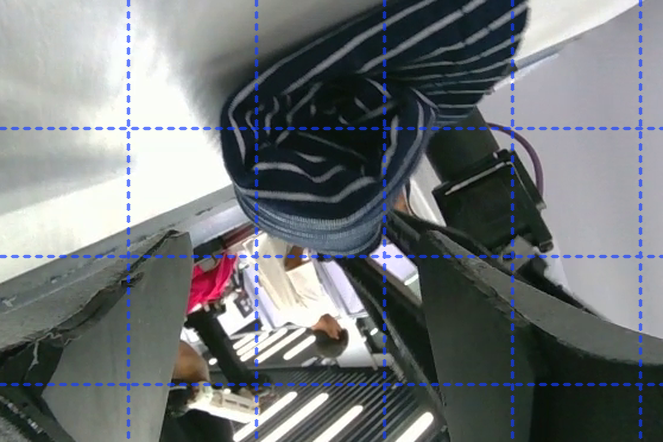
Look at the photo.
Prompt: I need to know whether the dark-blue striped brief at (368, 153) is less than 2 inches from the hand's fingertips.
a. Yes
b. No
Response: a

